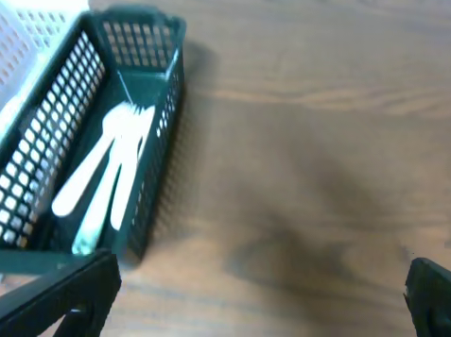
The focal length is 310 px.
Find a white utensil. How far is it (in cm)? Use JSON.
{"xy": [75, 186], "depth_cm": 32.0}
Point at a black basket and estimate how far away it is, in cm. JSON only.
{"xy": [116, 61], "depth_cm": 40.7}
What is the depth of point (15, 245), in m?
0.268
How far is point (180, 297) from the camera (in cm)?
28.0
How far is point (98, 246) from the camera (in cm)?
29.5
